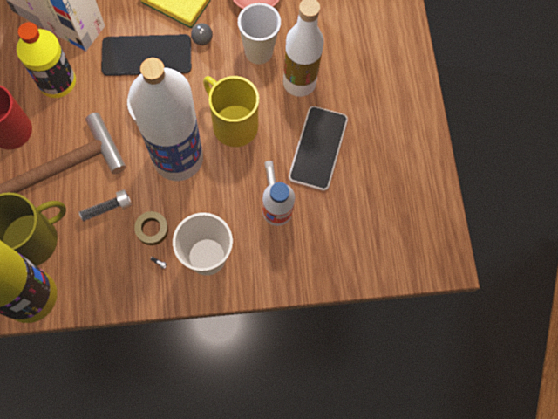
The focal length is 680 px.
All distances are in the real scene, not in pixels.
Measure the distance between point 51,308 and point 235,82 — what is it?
1.546 feet

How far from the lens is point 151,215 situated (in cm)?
112.5

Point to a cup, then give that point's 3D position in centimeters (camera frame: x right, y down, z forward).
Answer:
[202, 243], at (-12.6, 5.6, 113.0)

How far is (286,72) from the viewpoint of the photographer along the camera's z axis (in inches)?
45.93

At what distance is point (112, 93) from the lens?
1208mm

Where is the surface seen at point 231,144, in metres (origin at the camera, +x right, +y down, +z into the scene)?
(-0.082, -0.112, 1.176)

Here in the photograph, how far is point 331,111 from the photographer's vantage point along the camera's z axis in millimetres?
1204

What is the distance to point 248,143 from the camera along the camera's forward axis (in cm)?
118.8

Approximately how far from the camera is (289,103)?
3.985 feet

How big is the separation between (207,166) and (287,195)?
0.629ft

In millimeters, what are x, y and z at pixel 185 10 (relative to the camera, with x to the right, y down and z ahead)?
(-170, -361, 1236)

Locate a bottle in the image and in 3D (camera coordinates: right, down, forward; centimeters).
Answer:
(166, 120), at (-15.5, -12.2, 94.0)

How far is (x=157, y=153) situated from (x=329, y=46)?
402mm

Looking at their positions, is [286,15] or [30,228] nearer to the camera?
[30,228]

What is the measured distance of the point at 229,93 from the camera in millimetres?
1158

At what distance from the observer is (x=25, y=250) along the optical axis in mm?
1029

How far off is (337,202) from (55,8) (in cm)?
57.1

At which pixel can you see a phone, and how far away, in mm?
[318, 148], 1182 mm
